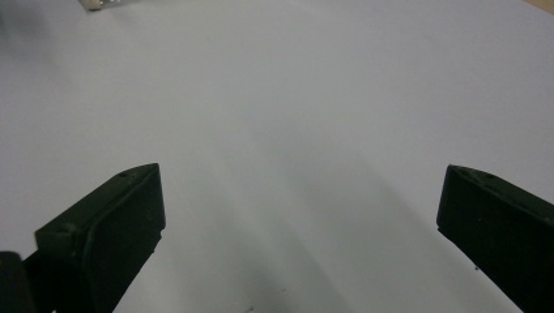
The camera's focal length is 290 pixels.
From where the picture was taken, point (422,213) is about 16 cm away.
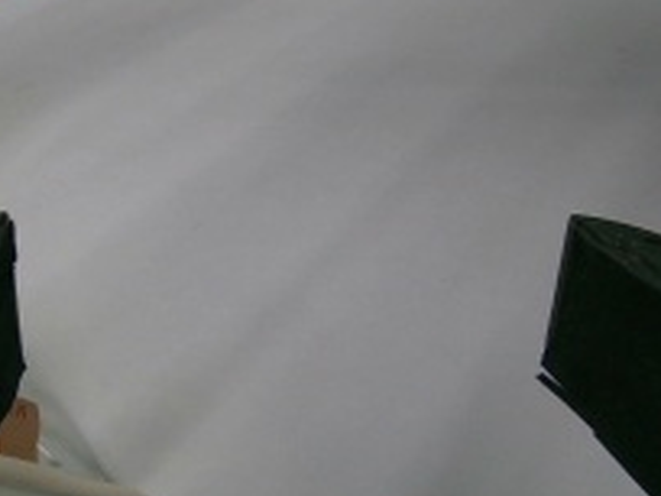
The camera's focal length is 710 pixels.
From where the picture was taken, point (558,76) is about 32 cm away.
